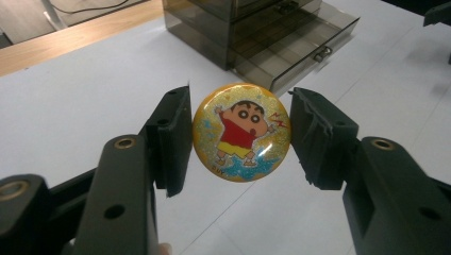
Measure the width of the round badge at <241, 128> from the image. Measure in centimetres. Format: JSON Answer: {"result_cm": 4.0}
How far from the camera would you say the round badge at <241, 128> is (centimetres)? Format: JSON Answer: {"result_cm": 9.4}
